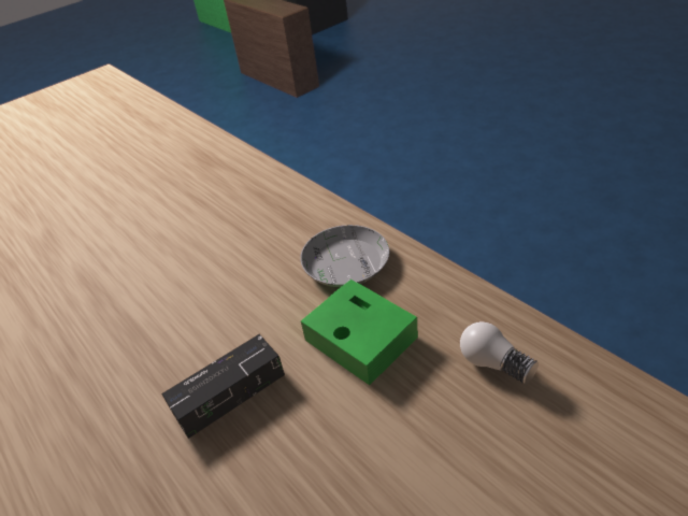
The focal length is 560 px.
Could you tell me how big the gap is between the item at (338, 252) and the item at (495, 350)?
13.3cm
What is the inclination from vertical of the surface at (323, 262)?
90°
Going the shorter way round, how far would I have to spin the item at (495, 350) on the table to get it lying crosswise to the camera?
45°
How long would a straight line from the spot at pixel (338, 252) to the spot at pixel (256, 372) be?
21.4cm
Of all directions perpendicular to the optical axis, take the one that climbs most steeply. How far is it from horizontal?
49°
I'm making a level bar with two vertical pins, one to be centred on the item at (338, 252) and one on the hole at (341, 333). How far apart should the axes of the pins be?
13.9cm
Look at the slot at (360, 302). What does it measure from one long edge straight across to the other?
1.0cm
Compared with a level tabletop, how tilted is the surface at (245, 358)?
0°
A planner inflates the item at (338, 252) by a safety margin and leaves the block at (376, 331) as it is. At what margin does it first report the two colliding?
0.8cm
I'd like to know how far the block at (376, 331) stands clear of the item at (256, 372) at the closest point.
4.1cm
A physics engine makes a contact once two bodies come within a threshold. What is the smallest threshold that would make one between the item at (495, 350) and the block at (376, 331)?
4.7cm
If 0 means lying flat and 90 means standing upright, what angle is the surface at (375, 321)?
0°
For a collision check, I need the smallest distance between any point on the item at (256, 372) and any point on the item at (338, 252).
10.3cm
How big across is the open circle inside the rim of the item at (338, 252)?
10.6cm
